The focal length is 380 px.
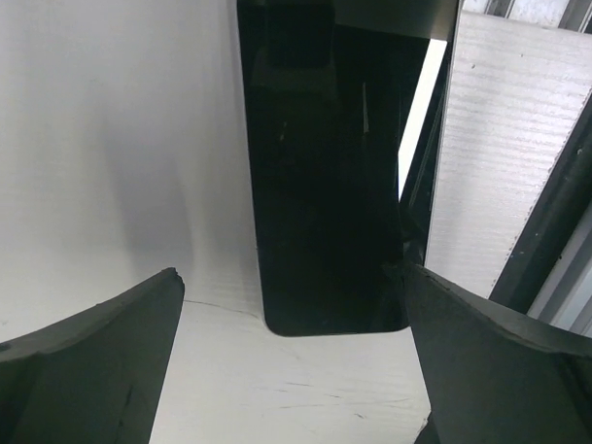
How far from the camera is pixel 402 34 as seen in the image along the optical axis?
12.2 cm

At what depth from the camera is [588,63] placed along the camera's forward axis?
131 mm

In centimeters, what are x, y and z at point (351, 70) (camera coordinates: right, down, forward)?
(1.9, -5.1, 12.8)

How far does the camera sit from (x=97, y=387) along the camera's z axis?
85mm

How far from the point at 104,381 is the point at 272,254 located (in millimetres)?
84

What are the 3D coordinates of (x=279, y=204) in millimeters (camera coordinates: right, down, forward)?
(-7, -7, 150)

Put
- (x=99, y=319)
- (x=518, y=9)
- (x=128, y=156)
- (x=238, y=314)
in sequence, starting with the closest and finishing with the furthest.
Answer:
(x=99, y=319)
(x=518, y=9)
(x=128, y=156)
(x=238, y=314)

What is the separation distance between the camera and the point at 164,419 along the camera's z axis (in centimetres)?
22.0

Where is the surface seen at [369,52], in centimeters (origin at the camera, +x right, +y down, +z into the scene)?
(2.4, -5.6, 12.5)

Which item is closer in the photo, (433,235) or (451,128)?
(451,128)

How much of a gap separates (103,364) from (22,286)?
0.120 meters

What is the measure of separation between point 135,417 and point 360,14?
13.7 cm

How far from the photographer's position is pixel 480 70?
5.16 inches

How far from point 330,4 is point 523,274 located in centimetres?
14.8

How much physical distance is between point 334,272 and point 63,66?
12.8 centimetres

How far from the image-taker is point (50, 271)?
0.171 m

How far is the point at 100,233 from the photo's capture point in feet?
0.530

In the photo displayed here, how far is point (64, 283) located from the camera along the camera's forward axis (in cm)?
17.4

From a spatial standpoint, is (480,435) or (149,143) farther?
(149,143)

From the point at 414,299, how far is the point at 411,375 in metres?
0.090

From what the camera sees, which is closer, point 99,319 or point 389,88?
point 99,319

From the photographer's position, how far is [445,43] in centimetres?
12.4

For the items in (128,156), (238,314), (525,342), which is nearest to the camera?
(525,342)
